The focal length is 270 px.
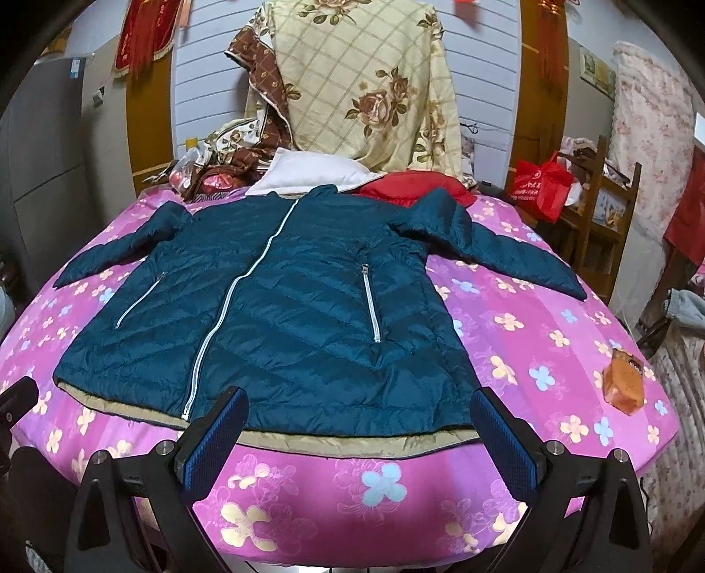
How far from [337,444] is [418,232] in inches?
15.63

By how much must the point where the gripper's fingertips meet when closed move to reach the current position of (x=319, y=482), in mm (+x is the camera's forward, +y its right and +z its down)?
(59, -29, 100)

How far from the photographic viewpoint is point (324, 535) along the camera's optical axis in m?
0.153

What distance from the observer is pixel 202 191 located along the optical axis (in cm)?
87.2

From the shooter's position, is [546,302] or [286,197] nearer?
[546,302]

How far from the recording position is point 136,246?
0.437 meters

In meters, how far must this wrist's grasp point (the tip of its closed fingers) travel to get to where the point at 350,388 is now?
0.113

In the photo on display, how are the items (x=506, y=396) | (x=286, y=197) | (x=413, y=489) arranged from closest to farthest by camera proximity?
1. (x=413, y=489)
2. (x=506, y=396)
3. (x=286, y=197)

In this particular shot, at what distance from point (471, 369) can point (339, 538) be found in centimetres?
20.0

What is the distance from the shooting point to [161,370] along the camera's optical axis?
0.736ft

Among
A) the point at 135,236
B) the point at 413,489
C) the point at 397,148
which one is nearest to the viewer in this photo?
the point at 413,489

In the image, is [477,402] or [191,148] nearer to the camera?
[477,402]

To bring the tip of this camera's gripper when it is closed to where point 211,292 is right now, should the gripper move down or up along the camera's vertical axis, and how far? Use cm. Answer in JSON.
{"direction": "up", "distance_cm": 6.5}

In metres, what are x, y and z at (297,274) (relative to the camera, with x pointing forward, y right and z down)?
(0.371, -0.080, -0.054)

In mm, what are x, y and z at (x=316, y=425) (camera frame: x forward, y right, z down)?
(214, -32, 94)

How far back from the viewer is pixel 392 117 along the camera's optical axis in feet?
2.977

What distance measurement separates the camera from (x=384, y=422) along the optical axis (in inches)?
8.65

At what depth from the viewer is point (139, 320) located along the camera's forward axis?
28.3cm

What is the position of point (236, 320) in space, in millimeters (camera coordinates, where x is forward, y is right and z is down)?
(288, -133, 8)

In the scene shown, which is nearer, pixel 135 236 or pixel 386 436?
pixel 386 436

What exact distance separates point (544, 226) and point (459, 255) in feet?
3.044

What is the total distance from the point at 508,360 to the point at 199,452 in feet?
1.086

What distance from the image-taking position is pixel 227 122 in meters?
0.971

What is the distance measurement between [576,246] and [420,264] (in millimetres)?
1039

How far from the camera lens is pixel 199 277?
35.0cm

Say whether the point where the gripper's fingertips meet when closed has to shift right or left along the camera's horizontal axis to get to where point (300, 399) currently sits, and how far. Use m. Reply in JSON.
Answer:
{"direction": "left", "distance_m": 0.049}

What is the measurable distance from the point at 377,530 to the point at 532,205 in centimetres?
130.6
